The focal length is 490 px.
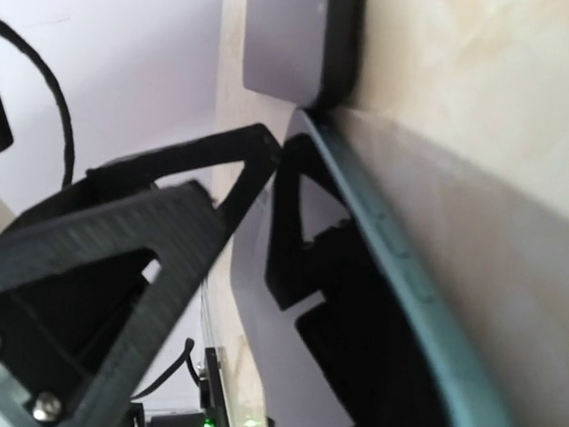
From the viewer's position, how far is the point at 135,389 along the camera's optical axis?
0.349 feet

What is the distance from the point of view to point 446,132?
3.62 inches

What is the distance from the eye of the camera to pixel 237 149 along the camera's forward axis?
0.18 meters

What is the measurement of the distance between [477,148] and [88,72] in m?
0.44

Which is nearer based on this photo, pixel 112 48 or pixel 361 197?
pixel 361 197

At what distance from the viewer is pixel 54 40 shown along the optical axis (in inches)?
16.41

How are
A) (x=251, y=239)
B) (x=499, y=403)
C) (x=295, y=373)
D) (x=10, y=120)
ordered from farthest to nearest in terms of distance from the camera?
(x=10, y=120) > (x=251, y=239) > (x=295, y=373) > (x=499, y=403)

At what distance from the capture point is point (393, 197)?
0.376ft

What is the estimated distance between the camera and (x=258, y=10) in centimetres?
21.2

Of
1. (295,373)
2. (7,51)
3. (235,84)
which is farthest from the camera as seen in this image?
(7,51)

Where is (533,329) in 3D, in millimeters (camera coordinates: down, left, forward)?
(18, -39, 69)

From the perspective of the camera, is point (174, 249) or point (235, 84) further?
point (235, 84)

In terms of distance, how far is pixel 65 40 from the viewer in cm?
42.0

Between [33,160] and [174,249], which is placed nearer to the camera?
[174,249]

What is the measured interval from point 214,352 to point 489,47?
0.45m

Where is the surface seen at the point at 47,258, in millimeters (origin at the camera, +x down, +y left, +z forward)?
(10, 51, 98)

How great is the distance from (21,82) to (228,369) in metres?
0.33

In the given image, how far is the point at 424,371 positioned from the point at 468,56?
0.190 ft

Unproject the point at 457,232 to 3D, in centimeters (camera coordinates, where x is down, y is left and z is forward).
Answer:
(0.4, -3.3, 8.9)

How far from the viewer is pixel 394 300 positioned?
9.5cm

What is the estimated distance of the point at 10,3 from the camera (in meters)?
0.39

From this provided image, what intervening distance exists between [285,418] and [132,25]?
0.39m
